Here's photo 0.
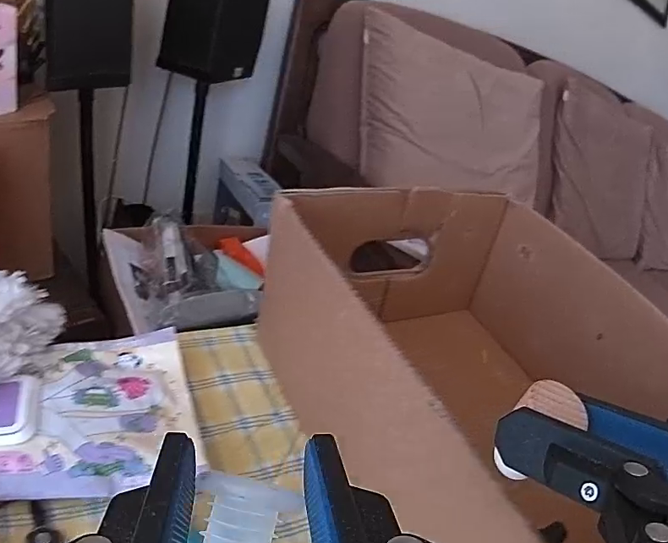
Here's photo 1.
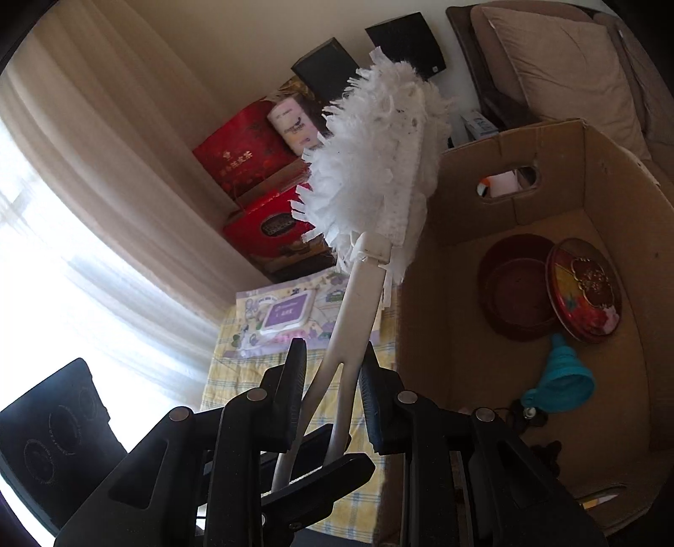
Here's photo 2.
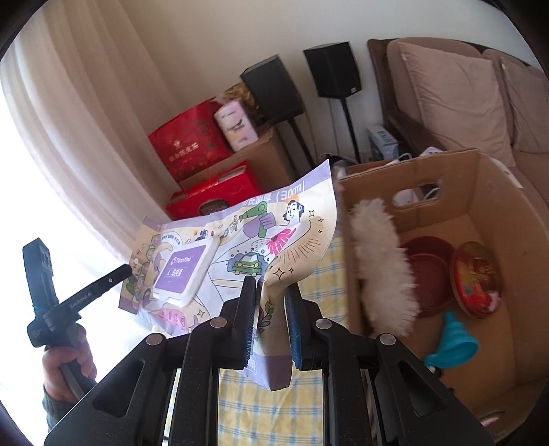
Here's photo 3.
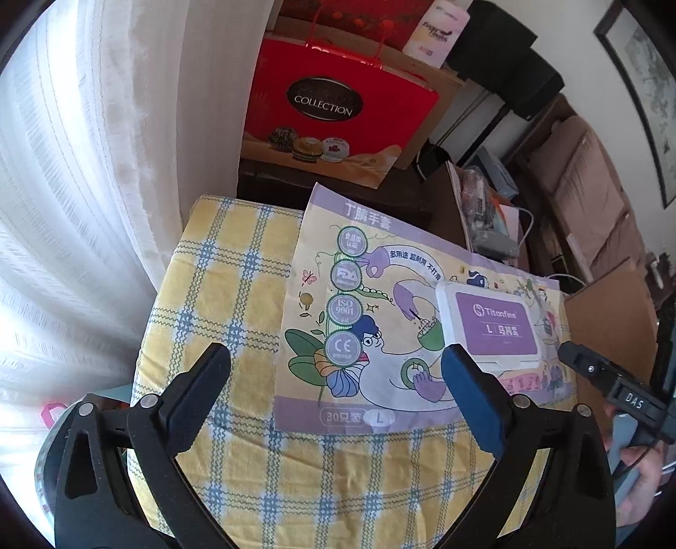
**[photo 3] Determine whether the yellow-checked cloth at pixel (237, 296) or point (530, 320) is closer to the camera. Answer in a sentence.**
The yellow-checked cloth at pixel (237, 296) and point (530, 320) differ in depth, and the closer of them is the yellow-checked cloth at pixel (237, 296).

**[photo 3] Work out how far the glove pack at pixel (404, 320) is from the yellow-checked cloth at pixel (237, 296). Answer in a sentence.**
The glove pack at pixel (404, 320) and the yellow-checked cloth at pixel (237, 296) are 99 mm apart.

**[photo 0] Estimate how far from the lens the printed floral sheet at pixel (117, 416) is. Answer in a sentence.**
Looking through the camera, the printed floral sheet at pixel (117, 416) is about 301 mm away.

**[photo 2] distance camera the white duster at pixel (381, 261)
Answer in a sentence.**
Seen from the camera, the white duster at pixel (381, 261) lies at a depth of 217 mm.

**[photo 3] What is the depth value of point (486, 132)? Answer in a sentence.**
Relative to the camera, point (486, 132) sits at a depth of 668 mm.

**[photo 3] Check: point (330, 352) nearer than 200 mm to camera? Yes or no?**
Yes.

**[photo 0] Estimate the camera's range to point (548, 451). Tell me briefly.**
Along the camera's viewing axis, point (548, 451) is 127 mm out.

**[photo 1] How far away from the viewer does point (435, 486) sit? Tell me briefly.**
The distance from the camera to point (435, 486) is 43 mm.

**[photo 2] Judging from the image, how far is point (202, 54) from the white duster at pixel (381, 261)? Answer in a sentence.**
From point (202, 54) to the white duster at pixel (381, 261) it is 1026 mm.

